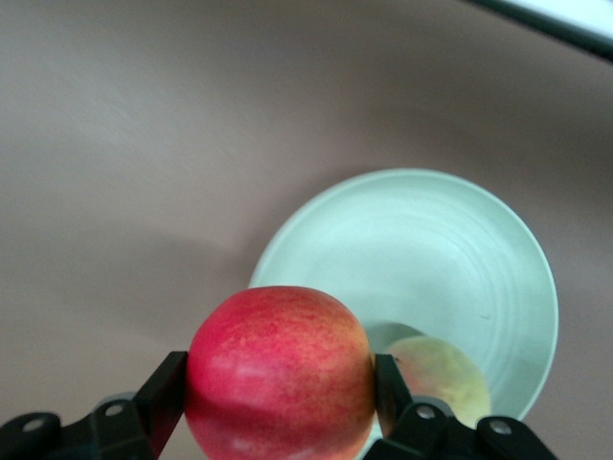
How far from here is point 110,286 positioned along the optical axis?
269mm

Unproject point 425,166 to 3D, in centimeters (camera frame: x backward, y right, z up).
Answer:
(-27.6, 8.7, 4.9)

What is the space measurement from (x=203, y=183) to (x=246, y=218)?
0.129ft

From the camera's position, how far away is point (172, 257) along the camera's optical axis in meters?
0.27

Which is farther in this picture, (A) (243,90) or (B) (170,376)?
(A) (243,90)

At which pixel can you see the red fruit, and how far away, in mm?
[279, 373], 125 mm

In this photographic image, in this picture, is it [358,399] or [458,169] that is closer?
[358,399]

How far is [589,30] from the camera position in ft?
0.92

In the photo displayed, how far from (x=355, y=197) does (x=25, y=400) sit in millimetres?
285

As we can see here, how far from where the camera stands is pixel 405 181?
0.26m

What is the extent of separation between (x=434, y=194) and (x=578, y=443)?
0.25 m

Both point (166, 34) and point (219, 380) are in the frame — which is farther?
point (166, 34)

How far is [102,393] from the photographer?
27.6 centimetres

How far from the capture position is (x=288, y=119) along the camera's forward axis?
0.873 feet

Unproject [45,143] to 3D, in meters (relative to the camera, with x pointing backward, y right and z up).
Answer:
(-0.257, -0.184, 0.062)

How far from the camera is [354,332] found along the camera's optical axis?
0.14 meters

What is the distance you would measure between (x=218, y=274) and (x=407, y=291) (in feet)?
0.47

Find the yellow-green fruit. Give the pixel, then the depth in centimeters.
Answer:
(439, 375), 22.8 centimeters

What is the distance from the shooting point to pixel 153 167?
263mm
